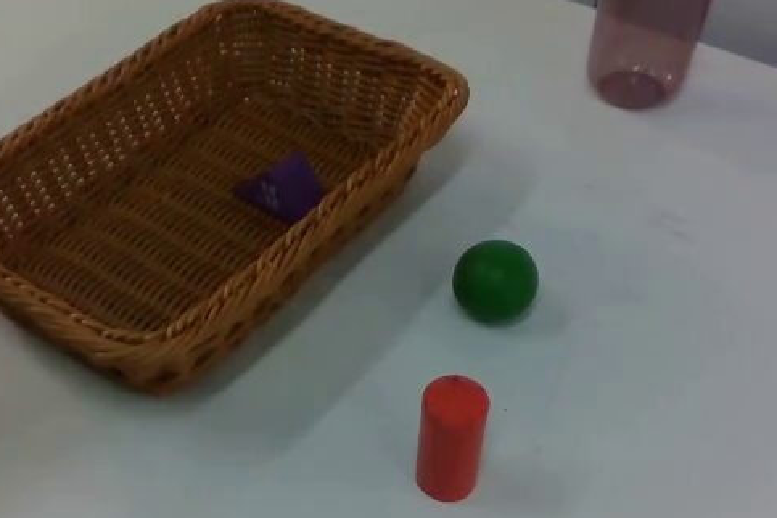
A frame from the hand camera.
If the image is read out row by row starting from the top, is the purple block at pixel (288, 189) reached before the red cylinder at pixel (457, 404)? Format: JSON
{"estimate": "yes"}
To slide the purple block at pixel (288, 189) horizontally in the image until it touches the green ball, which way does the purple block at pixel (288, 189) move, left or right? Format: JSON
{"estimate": "right"}
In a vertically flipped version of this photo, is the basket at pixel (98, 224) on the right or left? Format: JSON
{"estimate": "left"}
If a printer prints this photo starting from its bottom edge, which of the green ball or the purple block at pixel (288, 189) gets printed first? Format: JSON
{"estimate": "the green ball"}
